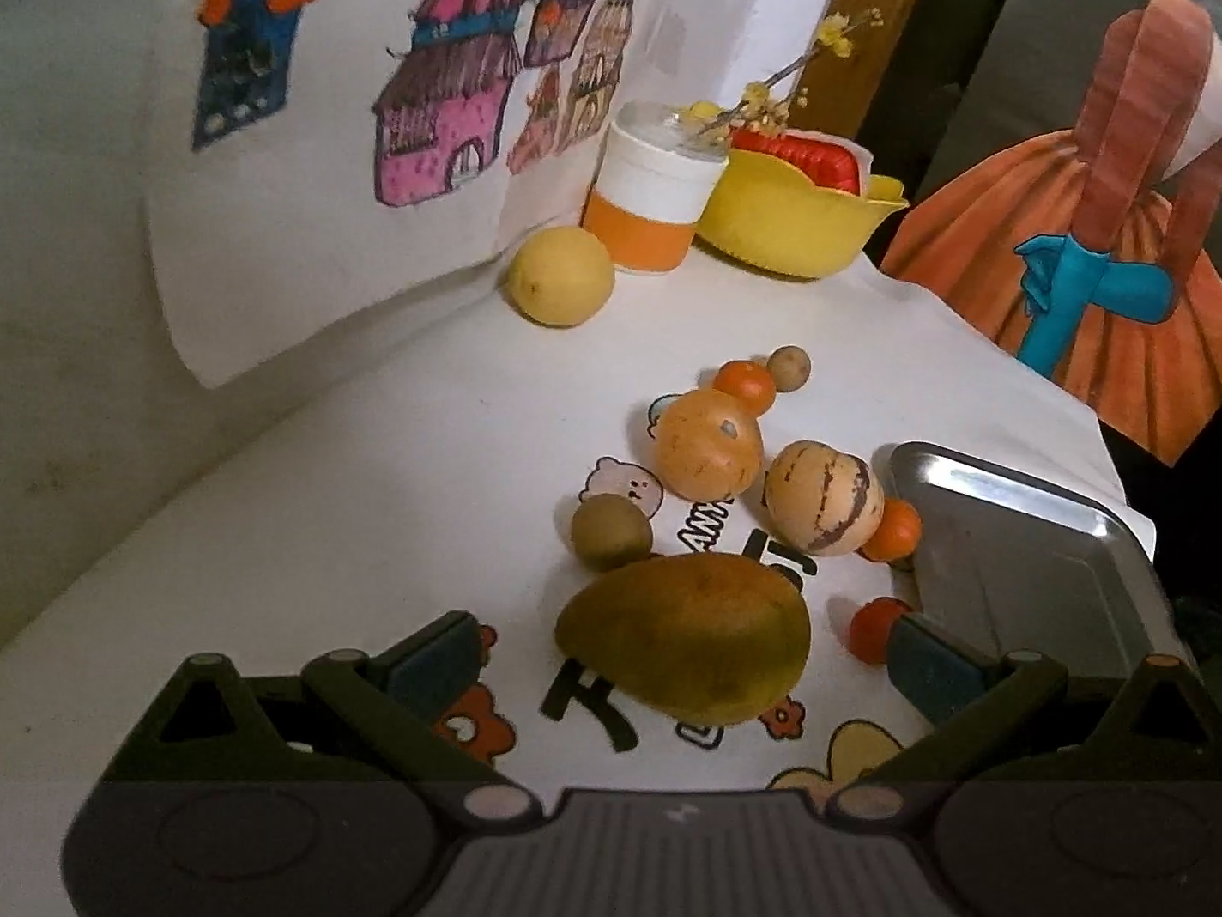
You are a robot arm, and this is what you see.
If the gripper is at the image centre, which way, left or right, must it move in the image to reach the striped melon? right
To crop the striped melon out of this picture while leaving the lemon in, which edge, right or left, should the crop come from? right
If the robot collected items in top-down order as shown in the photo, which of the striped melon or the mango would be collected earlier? the striped melon
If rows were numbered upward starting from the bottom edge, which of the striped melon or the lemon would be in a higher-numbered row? the lemon
